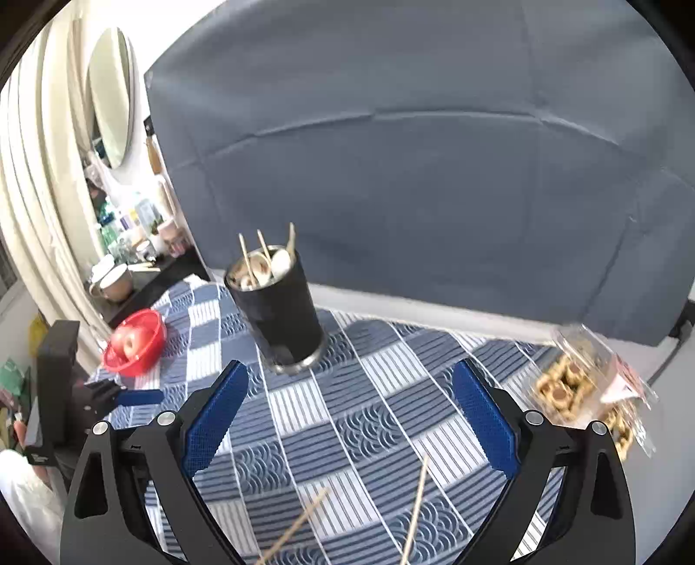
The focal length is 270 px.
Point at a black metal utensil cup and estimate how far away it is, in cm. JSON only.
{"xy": [278, 310], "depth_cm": 32.1}
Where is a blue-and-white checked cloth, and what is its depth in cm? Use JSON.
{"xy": [353, 426], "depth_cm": 30.4}
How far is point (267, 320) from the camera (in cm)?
32.4
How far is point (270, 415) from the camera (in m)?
0.330
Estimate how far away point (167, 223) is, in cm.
61.6
